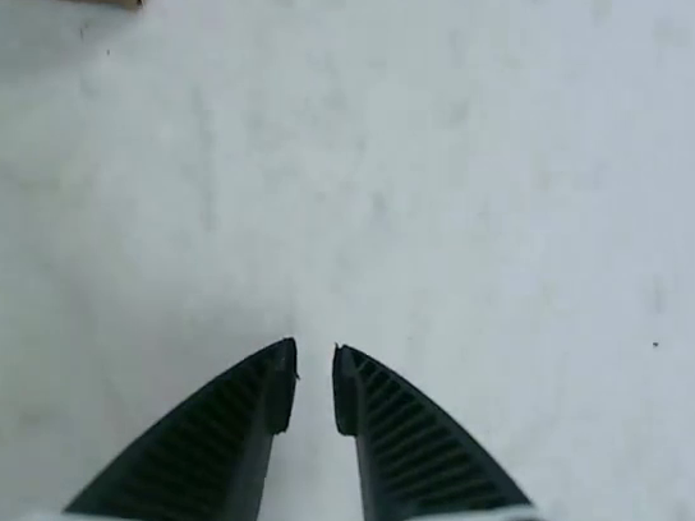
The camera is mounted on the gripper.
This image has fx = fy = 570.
| depth of point (544,399) | 18.5 cm. |
| point (481,194) depth | 19.6 cm. |
| true distance point (414,132) to point (567,21) | 7.3 cm. |
